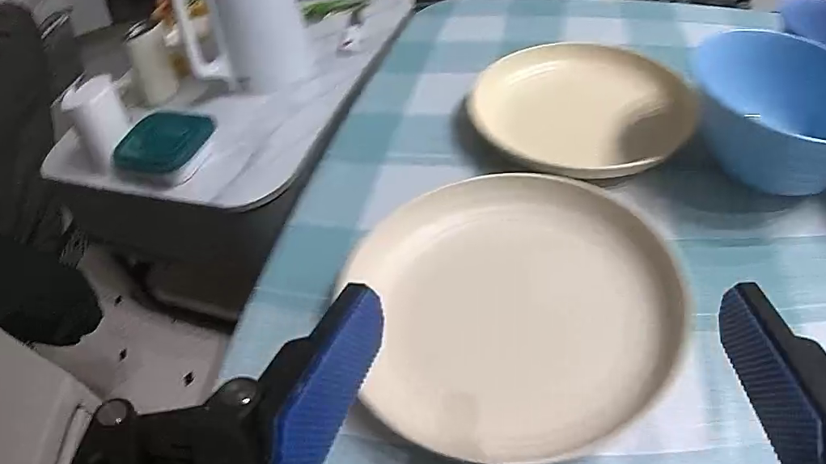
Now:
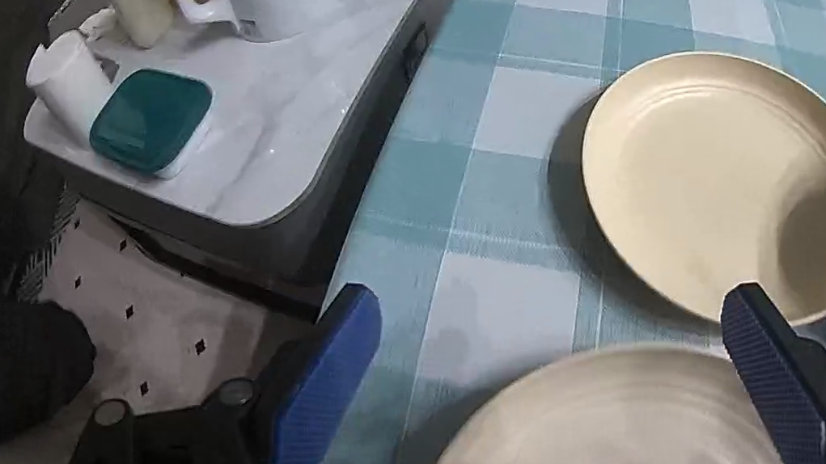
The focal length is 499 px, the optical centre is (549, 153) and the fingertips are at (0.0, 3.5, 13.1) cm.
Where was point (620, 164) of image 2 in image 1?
[501, 112]
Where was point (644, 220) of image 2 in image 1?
[518, 138]
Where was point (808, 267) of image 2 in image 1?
[645, 151]
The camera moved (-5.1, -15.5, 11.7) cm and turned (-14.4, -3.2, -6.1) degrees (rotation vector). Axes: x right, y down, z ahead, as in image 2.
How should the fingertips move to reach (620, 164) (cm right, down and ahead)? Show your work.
In image 1: (501, 112)
Lens distortion: small
Corrected for the turn = (501, 112) rotated by (14.4, 3.2, 6.1) degrees = (539, -23)
Shift in y = -23 - 164 = -187 px
Pixels from centre = -23 - 153 = -176 px
Depth = (focal length × move down - pixels from centre × move ahead) / shift = (499 × (-15.5) - (-176) × 11.7) / (-187) = (-7734.5 - (-2059.2)) / (-187) = -5675.3 / (-187) = 30.3 cm
Right of the camera = (x - centre x) × depth / focal length = (620 - 549) × 30.3 / 499 = 4.3 cm
Down from the camera = (y - centre y) × depth / focal length = (164 - 153) × 30.3 / 499 = 0.7 cm
Offset = (right, down, depth) - fingertips = (4.3, 0.7, 30.3) - (0.0, 3.5, 13.1) = (4.3, -2.8, 17.2) cm
Between the fingers? no
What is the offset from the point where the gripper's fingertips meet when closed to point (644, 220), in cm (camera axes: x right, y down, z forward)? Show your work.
In image 1: (518, 138)
Lens distortion: small
Corrected for the turn = (518, 138) rotated by (14.4, 3.2, 6.1) degrees = (554, 7)
Shift in y = 7 - 220 = -213 px
Pixels from centre = 7 - 153 = -146 px
Depth = (focal length × move down - pixels from centre × move ahead) / shift = (499 × (-15.5) - (-146) × 11.7) / (-213) = (-7734.5 - (-1708.2)) / (-213) = -6026.3 / (-213) = 28.3 cm
Right of the camera ≈ 5.5 cm
Down from the camera ≈ 3.9 cm
Offset = (right, down, depth) - fingertips = (5.5, 3.9, 28.3) - (0.0, 3.5, 13.1) = (5.5, 0.4, 15.2) cm
Between the fingers? no
